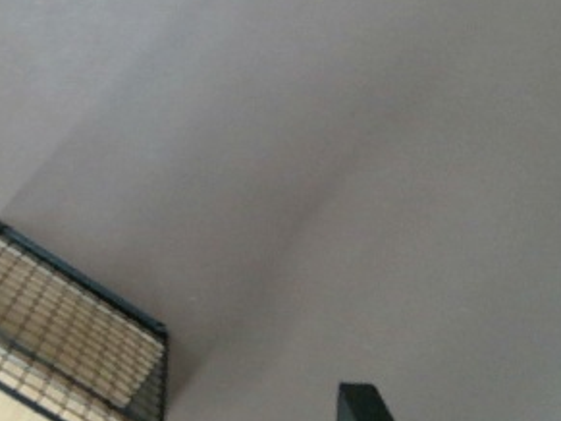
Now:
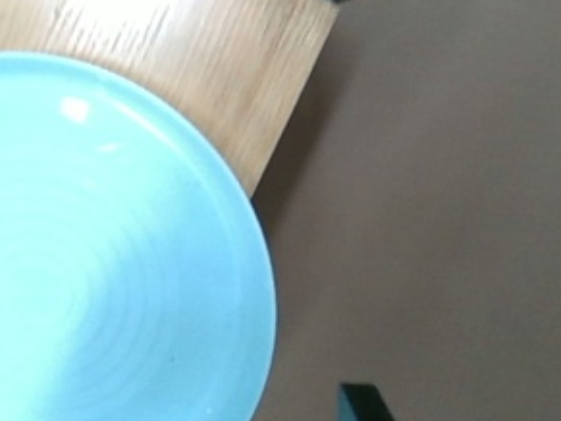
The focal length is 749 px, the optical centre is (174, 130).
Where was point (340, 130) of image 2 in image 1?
[178, 417]
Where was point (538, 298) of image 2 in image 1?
out of view
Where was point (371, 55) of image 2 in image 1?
[208, 369]
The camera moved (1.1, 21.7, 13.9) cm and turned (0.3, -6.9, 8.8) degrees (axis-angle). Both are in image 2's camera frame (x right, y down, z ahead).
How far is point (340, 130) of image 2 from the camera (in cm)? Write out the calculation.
Same point in image 1: (178, 417)
Lens distortion: small
Without the rotation = (178, 417) rotated by (-0.3, 6.9, -8.8) degrees = (313, 414)
Parallax in y = 414 − 130 = 284 px
Pixels from centre = 414 − 130 = 284 px
Depth = (focal length × move down − pixels from centre × move ahead) ÷ parallax = (749 × 21.7 − 284 × 13.9) ÷ 284 = (16253.3 − 3947.6) ÷ 284 = 12305.7 ÷ 284 = 43.3 cm
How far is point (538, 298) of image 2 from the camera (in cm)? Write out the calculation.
Same point in image 1: out of view, so can't triangulate
Depth by eye ≈ 43.1 cm
